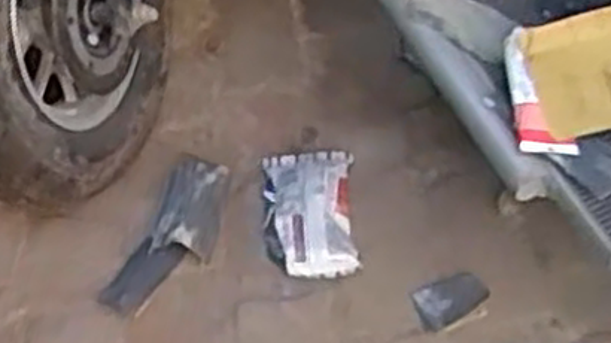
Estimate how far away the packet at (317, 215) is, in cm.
126.9
